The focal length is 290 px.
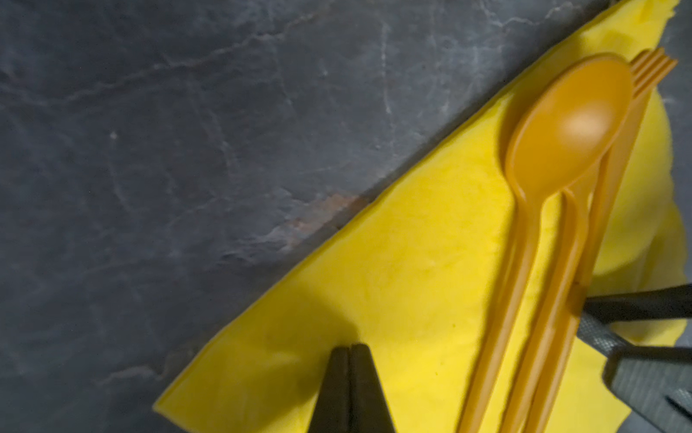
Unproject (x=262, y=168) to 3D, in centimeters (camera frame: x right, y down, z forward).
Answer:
(-2.2, -1.2, 7.5)

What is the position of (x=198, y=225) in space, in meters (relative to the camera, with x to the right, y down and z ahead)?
(-0.037, 0.002, 0.074)

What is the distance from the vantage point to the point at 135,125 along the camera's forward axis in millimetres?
63

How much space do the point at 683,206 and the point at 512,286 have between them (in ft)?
0.415

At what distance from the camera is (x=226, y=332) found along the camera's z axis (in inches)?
3.24

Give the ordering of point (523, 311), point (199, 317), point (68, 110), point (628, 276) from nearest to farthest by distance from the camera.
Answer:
point (68, 110) < point (199, 317) < point (523, 311) < point (628, 276)

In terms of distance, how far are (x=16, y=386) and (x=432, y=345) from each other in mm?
116

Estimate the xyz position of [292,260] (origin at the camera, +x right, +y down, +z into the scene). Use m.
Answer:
(-0.015, 0.012, 0.085)

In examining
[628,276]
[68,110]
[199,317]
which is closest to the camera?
[68,110]

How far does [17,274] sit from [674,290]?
22.0cm

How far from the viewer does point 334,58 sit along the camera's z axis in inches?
2.90

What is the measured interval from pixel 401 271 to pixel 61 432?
0.320ft

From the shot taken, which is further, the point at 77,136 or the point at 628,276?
the point at 628,276

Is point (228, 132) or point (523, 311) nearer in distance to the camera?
point (228, 132)

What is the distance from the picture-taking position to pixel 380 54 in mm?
77

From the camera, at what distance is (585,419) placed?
16.2cm

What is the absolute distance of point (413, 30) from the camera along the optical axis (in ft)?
0.258

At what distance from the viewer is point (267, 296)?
8.4cm

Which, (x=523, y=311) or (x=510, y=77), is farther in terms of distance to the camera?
(x=523, y=311)

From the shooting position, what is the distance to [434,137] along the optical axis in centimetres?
9.0

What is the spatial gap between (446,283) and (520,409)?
7.9cm

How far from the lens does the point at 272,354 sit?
87mm

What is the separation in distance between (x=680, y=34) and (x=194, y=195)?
19.2 centimetres
